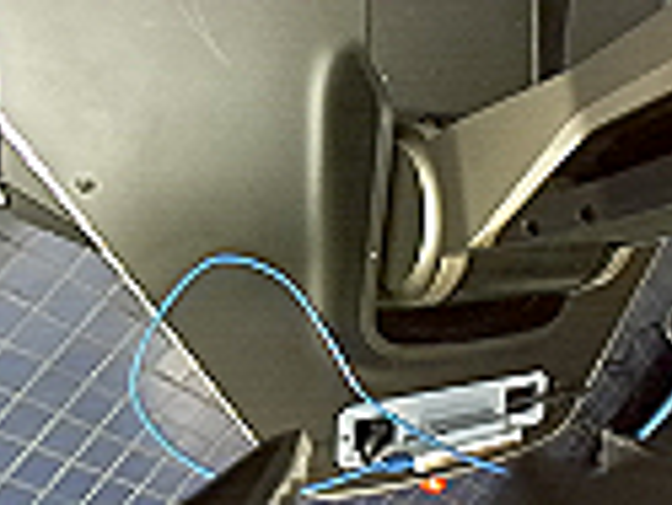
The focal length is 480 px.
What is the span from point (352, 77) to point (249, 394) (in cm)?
23.8

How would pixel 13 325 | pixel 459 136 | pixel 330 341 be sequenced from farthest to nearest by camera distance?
pixel 13 325, pixel 330 341, pixel 459 136

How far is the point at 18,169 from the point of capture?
0.300 metres

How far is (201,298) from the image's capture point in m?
0.333

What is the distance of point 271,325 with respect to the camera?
35.5 centimetres

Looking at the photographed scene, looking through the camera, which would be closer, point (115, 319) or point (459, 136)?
point (459, 136)

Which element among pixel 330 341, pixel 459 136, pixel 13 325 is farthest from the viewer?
pixel 13 325

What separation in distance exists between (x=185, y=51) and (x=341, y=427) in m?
0.297

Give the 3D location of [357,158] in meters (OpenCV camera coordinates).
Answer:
(0.015, -0.064, 0.332)

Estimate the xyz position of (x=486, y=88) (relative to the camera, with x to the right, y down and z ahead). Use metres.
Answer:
(0.134, -0.146, 0.424)

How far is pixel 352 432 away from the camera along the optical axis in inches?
15.48

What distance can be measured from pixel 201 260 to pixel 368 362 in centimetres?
15.4

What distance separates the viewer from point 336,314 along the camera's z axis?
36.7 cm

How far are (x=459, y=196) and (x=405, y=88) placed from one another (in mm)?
160

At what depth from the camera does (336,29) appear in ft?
1.120

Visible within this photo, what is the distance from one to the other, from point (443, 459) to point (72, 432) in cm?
51.7

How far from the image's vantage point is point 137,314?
2.131ft

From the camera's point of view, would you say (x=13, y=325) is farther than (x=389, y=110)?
Yes

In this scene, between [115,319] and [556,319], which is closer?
[556,319]

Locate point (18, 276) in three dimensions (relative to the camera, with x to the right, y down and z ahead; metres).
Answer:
(-0.374, 0.029, 0.593)

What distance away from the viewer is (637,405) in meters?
1.106

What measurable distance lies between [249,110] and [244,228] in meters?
0.080

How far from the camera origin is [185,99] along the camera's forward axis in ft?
1.039
